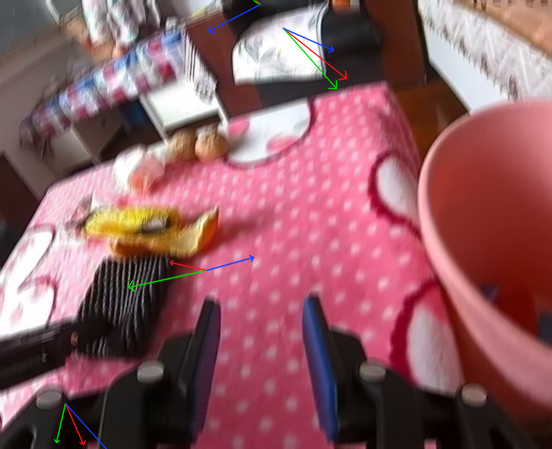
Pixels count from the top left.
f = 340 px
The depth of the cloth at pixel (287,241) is 246 mm.
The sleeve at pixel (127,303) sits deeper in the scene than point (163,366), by 162 mm.
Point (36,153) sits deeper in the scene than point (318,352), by 1683 mm.
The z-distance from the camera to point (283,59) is 1240 mm.
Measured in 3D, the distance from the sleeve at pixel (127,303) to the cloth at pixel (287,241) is 131 mm.
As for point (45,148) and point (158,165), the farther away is point (45,148).
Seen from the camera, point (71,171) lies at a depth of 1976 mm.
